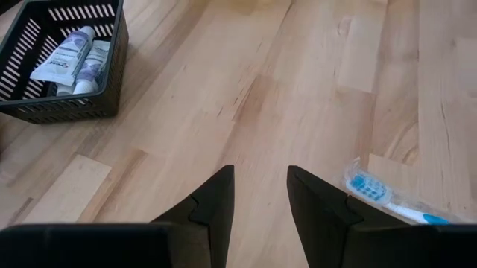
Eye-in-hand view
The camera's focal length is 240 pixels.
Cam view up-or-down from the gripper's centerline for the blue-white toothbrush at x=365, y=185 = Down.
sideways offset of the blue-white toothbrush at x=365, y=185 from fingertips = 0.098m to the right.
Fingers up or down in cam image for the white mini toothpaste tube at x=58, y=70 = Up.
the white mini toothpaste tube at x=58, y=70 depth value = 0.251m.
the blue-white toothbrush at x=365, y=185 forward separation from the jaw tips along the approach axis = 0.085m.
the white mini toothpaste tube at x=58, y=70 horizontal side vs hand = Left.
